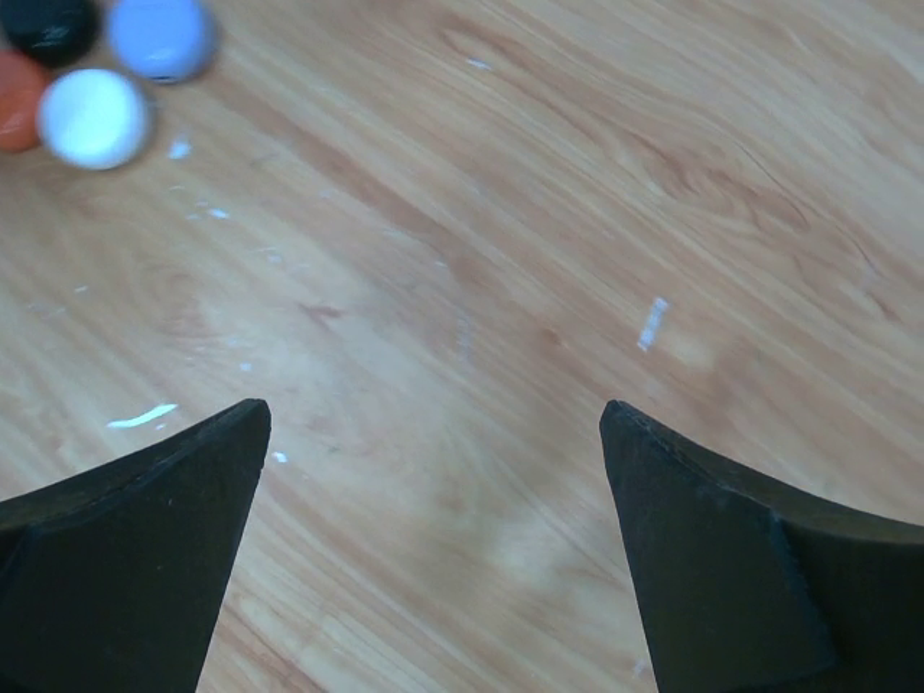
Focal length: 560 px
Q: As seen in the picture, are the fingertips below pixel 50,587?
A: no
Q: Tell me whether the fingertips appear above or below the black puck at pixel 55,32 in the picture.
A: below
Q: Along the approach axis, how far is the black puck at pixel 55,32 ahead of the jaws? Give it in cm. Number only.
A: 21.6
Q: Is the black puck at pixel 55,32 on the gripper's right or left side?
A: left
